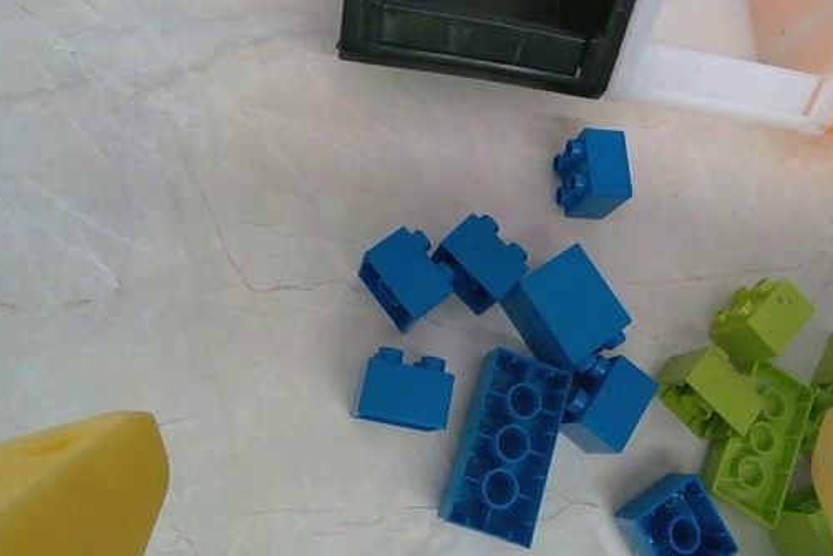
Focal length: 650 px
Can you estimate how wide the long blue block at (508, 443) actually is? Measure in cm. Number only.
3

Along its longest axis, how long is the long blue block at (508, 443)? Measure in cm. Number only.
6

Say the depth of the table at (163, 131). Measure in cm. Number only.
27

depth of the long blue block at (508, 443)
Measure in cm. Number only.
24

